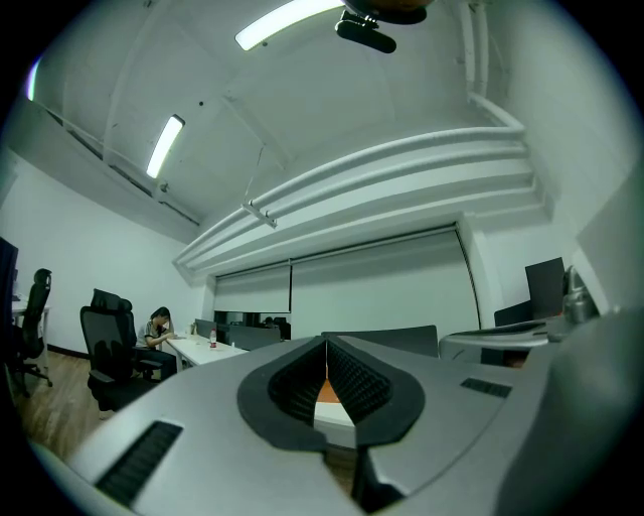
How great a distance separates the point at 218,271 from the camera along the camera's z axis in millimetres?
2361

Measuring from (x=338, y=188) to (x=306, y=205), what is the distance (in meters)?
0.323

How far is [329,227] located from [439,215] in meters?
1.013

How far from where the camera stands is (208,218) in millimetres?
3009

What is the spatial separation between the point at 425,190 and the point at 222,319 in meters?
3.522

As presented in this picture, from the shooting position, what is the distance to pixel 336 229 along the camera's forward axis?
4.751 feet

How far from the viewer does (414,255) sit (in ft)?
4.062

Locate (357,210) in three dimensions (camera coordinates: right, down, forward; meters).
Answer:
(0.316, -0.456, 1.347)

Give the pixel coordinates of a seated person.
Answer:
(158, 328)

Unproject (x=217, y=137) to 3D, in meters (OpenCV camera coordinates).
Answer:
(-1.507, -1.742, 1.554)

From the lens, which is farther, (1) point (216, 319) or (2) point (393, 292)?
(1) point (216, 319)

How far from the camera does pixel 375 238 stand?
140.4 centimetres

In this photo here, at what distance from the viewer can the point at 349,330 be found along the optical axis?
1.299 meters

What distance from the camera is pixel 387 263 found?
1.330m

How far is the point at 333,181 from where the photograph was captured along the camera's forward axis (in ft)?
4.913

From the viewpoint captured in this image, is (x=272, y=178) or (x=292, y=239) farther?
(x=272, y=178)

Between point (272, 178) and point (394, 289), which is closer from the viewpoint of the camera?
point (394, 289)

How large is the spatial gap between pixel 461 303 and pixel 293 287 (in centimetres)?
165.3
